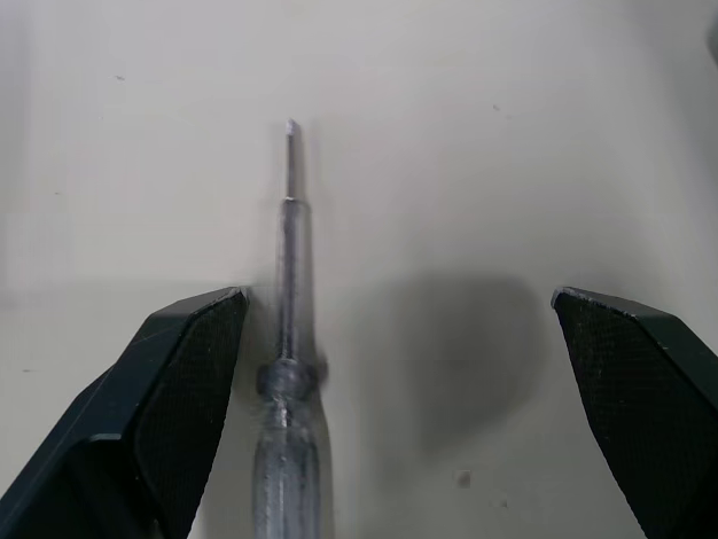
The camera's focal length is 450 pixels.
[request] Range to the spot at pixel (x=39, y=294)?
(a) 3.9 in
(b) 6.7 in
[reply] a
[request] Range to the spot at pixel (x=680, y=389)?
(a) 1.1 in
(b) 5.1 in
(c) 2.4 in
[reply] c
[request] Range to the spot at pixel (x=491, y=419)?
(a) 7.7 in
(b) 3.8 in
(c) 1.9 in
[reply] b
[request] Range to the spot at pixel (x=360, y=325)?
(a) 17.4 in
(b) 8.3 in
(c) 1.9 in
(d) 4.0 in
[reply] d
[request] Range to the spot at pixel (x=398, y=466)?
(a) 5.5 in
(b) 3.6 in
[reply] b
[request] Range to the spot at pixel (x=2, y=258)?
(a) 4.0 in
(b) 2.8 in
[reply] a
